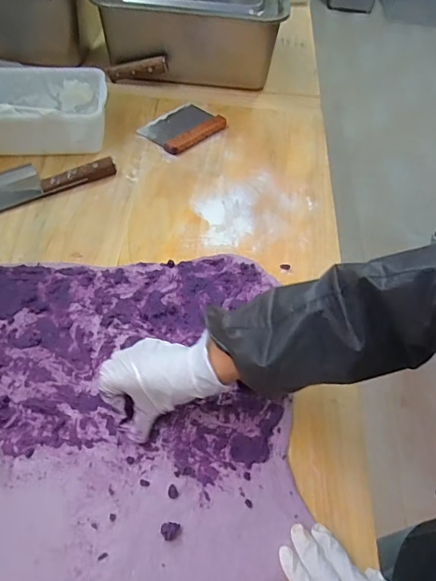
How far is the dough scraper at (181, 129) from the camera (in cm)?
84.7
